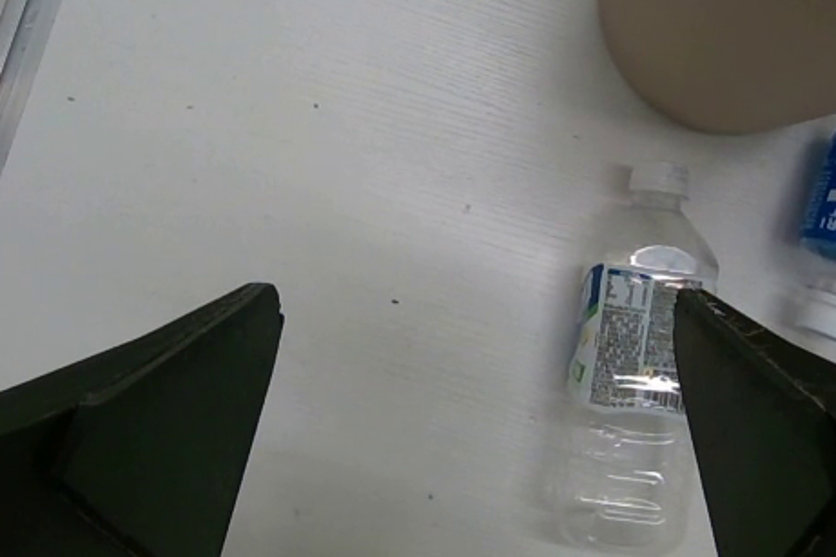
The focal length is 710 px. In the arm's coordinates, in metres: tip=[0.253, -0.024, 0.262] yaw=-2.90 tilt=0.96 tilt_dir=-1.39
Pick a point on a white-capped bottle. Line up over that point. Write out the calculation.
White-capped bottle: pixel (630, 470)
Where the gripper would land: (451, 285)
Error right in the picture: about 0.103 m
Error up in the picture: about -0.105 m
Picture right, in the arm's axes = (cos(yaw), sin(yaw)) = (cos(-2.90), sin(-2.90)) = (-0.971, -0.239)
Picture up, in the arm's axes = (-sin(yaw), cos(yaw)) = (0.239, -0.971)
Move = error right * picture right + error up * picture up = 0.103 * (-0.971, -0.239) + (-0.105) * (0.239, -0.971) = (-0.125, 0.077) m
Goal = tip + move = (0.253, -0.024) + (-0.125, 0.077) = (0.128, 0.053) m
Length of the move = sqrt((-0.125)^2 + 0.077^2) = 0.147 m
Already lined up (within 0.02 m)? 0.147 >= 0.02, so no
